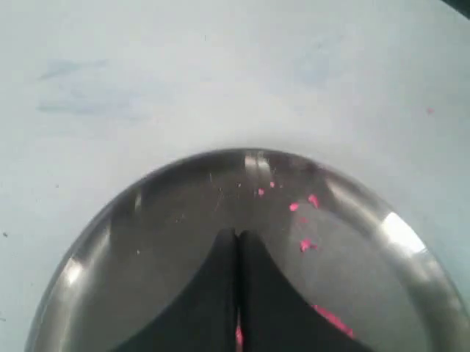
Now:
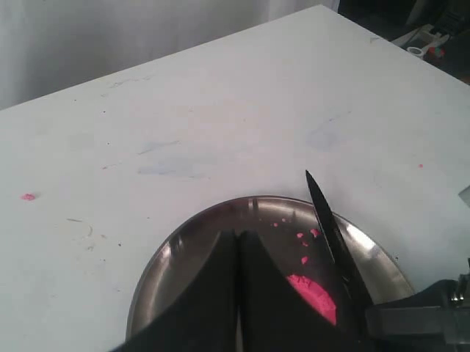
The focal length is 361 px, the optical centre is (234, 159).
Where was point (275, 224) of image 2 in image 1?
[261, 191]
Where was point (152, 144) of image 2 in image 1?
[64, 63]
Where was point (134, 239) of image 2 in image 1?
[31, 221]
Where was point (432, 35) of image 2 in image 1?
out of view
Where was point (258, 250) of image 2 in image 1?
on the gripper
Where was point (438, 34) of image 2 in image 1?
out of view
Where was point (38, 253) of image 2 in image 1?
out of view
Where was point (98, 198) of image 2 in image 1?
out of view
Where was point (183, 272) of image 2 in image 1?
[121, 276]
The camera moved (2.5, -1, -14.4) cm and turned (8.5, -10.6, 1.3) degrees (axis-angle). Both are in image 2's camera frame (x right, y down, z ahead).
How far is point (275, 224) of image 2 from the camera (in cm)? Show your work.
Match in image 1: (261, 191)
Lens distortion: small
Corrected for the turn = (261, 191) rotated by (-8.5, 10.6, -1.3) degrees = (333, 247)
Parallax in x = 333 − 275 = 58 px
Pixels from centre = 333 − 234 = 99 px
Depth = (focal length × move right − pixels from centre × move ahead) / parallax = (361 × 2.5 − 99 × (-14.4)) / 58 = (902.5 − (-1425.6)) / 58 = 2328.1 / 58 = 40.1 cm
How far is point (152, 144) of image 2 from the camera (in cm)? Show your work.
Match in image 1: (64, 63)
Lens distortion: small
Corrected for the turn = (64, 63) rotated by (-8.5, 10.6, -1.3) degrees = (142, 126)
Parallax in y = 126 − 144 = -18 px
Pixels from centre = 126 − 159 = -33 px
Depth = (focal length × move down − pixels from centre × move ahead) / parallax = (361 × (-1) − (-33) × (-14.4)) / (-18) = (-361 − 475.2) / (-18) = -836.2 / (-18) = 46.5 cm
